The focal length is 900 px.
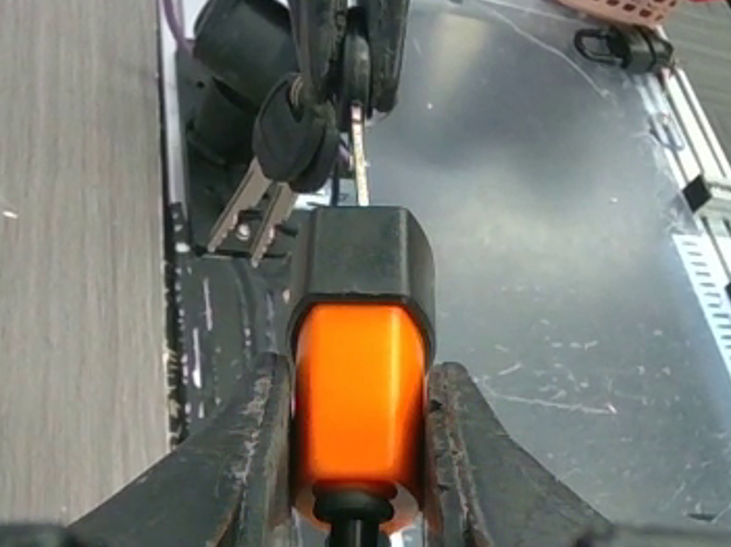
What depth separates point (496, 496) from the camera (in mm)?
88

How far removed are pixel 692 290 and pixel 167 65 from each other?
48.5 cm

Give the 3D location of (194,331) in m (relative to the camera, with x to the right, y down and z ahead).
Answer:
(-0.108, 0.037, 0.570)

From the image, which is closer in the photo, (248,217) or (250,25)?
(250,25)

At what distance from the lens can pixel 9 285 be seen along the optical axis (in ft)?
1.76

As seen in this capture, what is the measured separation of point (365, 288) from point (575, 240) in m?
0.67

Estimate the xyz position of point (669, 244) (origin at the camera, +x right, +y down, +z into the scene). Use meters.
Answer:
(0.277, -0.027, 0.821)

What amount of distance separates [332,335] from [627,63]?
2.955 feet

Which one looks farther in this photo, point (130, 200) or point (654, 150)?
point (654, 150)

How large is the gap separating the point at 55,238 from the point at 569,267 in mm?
408

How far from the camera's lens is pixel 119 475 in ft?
1.64

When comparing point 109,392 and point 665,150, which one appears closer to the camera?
point 109,392

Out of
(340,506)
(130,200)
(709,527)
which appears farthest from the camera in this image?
(709,527)

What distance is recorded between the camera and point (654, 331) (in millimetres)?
745

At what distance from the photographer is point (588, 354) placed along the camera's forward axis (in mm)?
698

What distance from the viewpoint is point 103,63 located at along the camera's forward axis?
0.67 meters

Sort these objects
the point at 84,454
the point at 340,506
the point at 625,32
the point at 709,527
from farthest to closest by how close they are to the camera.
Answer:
the point at 625,32 > the point at 709,527 > the point at 84,454 > the point at 340,506

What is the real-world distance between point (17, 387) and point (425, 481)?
444 mm

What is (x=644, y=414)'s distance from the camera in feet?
2.25

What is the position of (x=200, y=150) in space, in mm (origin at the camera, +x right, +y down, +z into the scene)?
(-118, -88, 644)

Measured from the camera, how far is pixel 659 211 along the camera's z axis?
0.84m

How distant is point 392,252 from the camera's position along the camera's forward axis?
132 mm

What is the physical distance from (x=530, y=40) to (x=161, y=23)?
389mm
